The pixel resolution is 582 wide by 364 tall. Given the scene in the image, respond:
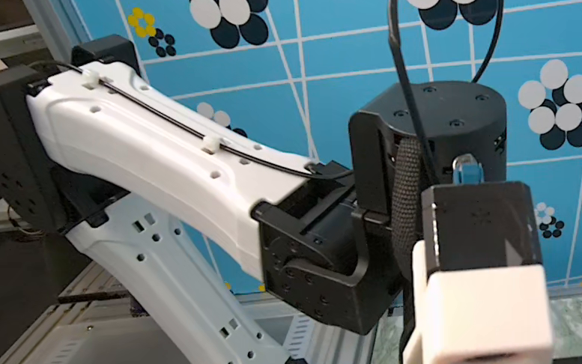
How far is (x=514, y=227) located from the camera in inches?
4.63

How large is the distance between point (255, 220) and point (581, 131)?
1.571 feet

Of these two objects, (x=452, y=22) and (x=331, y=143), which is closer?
(x=452, y=22)

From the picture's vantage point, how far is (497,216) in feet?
0.39

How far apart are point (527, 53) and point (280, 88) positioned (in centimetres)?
30.6

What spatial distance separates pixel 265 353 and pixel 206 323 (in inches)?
2.44

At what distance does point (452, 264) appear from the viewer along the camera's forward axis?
0.11 m

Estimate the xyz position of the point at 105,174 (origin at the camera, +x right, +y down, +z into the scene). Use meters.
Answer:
(-0.111, -0.002, 0.384)

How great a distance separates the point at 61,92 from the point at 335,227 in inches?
7.92

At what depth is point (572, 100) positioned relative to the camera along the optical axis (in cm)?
56.2

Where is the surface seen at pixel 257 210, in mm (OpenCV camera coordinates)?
(-14, 15, 298)

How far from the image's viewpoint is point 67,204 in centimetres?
43.4

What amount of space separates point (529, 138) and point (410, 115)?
45.8 cm

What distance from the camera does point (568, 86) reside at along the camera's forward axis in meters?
0.56

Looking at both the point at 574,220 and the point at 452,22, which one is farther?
the point at 574,220

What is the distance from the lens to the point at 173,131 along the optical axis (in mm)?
350

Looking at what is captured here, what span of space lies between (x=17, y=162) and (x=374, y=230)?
26.8 cm

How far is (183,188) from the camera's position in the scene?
1.104 feet

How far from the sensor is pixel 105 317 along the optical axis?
35.98 inches

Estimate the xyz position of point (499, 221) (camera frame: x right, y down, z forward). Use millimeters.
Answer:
(53, 9, 119)
